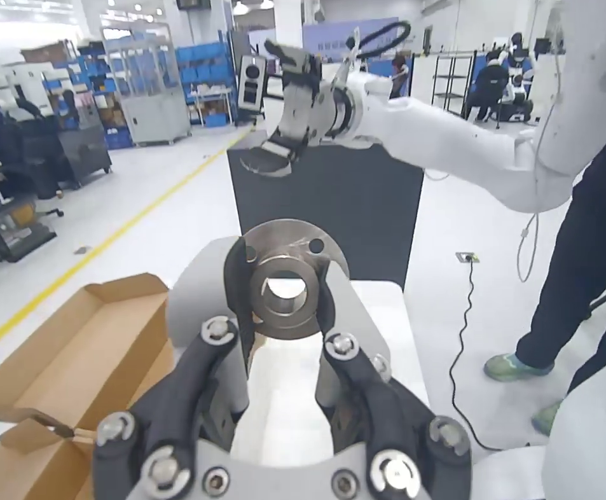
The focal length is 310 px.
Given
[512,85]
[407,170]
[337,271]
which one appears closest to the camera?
[337,271]

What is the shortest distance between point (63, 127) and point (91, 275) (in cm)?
266.1

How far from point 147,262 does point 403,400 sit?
95.81 inches

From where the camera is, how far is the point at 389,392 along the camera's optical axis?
0.245ft

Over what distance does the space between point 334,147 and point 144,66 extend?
5422 mm

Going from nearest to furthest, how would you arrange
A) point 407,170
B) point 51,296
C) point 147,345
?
point 147,345 → point 407,170 → point 51,296

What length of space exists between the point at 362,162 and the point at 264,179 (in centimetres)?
37.4

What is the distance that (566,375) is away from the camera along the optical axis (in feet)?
4.21

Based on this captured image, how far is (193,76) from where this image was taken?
18.125ft

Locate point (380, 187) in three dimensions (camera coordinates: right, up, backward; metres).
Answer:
(0.288, 0.231, -1.176)

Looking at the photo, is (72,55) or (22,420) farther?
(72,55)

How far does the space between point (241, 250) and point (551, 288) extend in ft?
4.18

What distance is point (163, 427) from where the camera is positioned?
0.06 m

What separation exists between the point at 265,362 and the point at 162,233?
2.41 meters

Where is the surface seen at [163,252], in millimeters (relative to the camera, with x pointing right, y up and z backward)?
(-1085, -19, -2299)

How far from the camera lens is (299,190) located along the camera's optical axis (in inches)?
47.97

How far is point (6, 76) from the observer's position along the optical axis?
3088mm

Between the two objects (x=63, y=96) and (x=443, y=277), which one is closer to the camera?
(x=443, y=277)

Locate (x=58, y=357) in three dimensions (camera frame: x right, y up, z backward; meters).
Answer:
(-0.486, -0.211, -0.543)

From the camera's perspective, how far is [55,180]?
3614 millimetres

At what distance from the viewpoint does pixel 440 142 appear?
469mm

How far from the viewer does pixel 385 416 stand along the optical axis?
69mm

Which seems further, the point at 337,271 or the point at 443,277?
the point at 443,277
